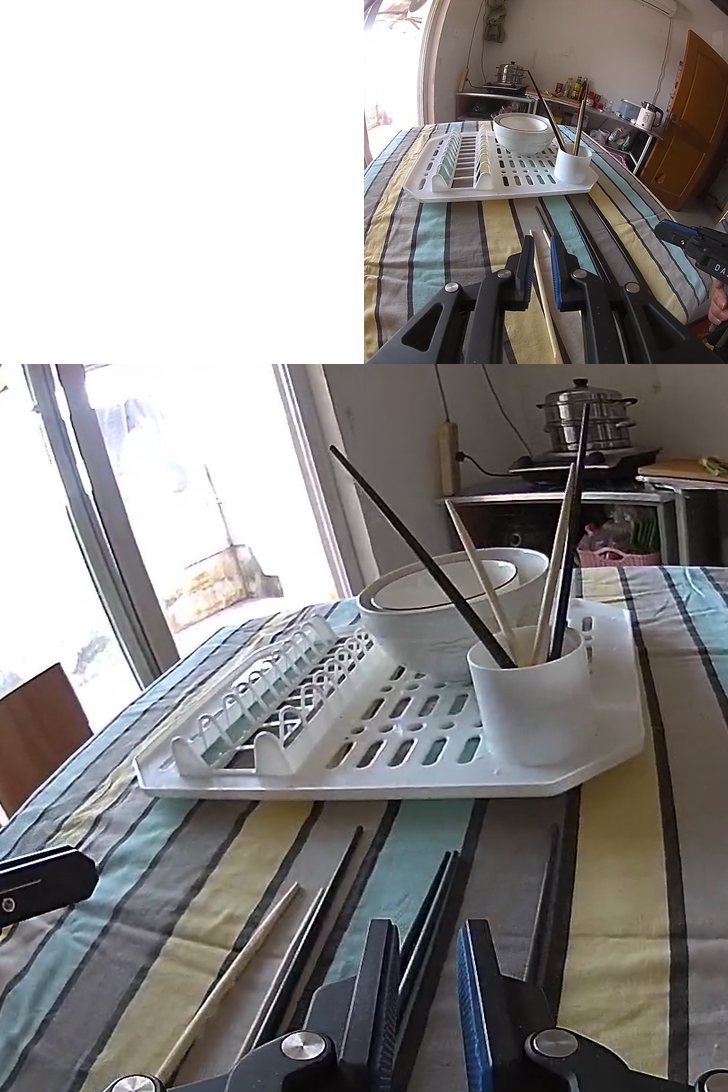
Which one is closer up, pixel <160, 753> or the black chopsticks at <427, 924>?
The black chopsticks at <427, 924>.
Please report the distance between the lens and pixel <434, 524>. Round it. Say it as you would aloud.
Sixty-four inches.
Check whether the distance from the camera to pixel <417, 1057> exceeds 10 inches.
Nope.
